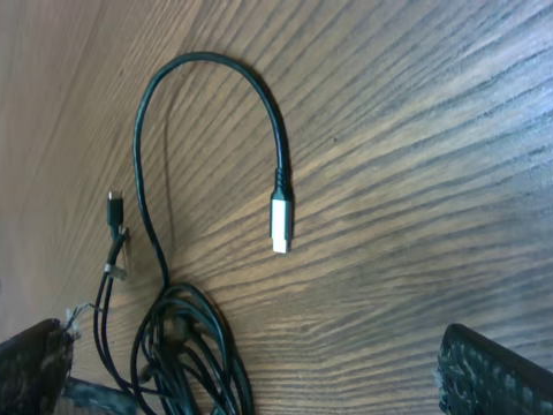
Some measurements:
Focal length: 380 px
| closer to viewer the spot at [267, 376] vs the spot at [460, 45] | spot at [460, 45] |
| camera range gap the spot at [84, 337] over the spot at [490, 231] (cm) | 31 |
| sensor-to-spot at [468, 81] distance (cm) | 13 |
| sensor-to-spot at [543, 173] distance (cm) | 12 |
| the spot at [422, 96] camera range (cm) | 14 |
